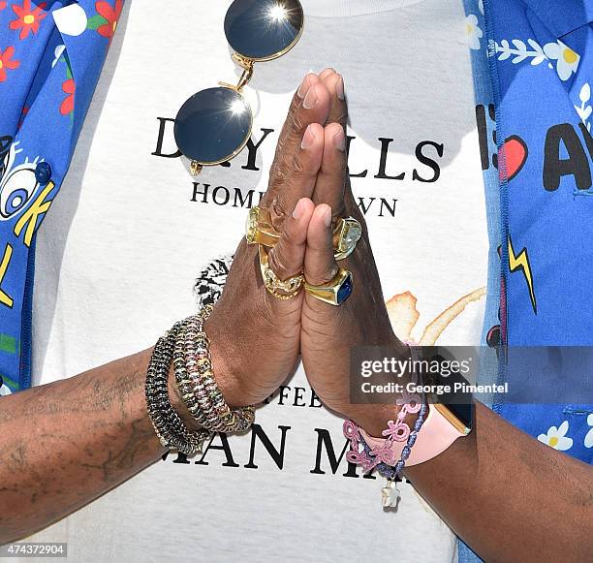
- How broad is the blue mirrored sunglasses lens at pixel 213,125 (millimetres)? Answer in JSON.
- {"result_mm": 47}
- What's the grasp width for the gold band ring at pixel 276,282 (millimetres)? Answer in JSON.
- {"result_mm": 20}
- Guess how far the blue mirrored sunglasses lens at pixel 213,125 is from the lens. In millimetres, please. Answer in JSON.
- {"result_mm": 781}
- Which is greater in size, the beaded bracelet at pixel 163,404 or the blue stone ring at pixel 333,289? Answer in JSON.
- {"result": "beaded bracelet"}
